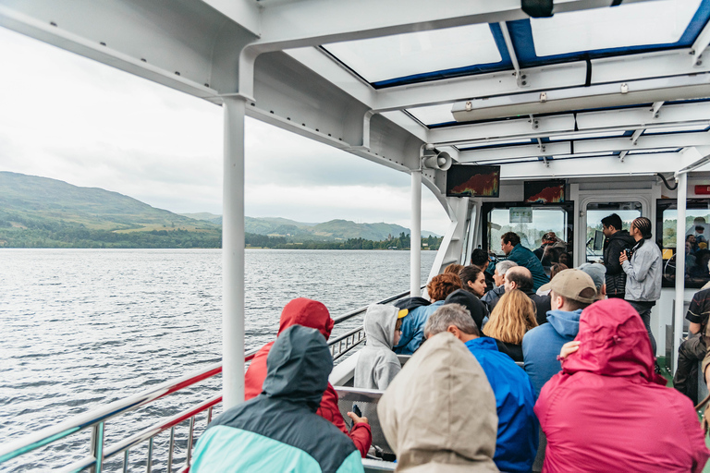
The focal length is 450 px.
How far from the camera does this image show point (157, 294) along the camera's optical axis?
67.0 m

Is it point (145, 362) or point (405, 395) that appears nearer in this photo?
point (405, 395)

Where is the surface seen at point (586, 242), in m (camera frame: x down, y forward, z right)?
(0.11, 8.23, 4.25)

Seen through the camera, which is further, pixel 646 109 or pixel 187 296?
pixel 187 296

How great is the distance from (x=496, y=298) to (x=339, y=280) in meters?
68.0

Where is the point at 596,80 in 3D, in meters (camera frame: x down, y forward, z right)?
(-1.17, 3.36, 1.81)

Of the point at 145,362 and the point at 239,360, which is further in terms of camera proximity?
the point at 145,362

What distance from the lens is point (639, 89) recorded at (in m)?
3.35

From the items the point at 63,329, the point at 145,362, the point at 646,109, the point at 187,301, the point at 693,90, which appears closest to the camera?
the point at 693,90

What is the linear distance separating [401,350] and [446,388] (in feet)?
8.96

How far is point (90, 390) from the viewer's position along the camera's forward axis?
28297 millimetres

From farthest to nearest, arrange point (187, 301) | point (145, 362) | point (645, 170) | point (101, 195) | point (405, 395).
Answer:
1. point (101, 195)
2. point (187, 301)
3. point (145, 362)
4. point (645, 170)
5. point (405, 395)

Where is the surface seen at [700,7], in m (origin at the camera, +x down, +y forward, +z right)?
(-1.29, 2.54, 1.95)

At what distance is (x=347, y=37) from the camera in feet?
7.81

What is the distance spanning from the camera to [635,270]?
5203mm

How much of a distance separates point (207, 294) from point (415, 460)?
228 feet

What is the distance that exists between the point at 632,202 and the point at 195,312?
163 ft

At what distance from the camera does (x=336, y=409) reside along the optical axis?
1993mm

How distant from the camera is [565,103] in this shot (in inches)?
142

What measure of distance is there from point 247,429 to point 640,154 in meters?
7.34

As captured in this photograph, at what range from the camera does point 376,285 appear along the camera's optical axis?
64.1m

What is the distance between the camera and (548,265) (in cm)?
784

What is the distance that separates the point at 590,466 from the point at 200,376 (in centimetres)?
201
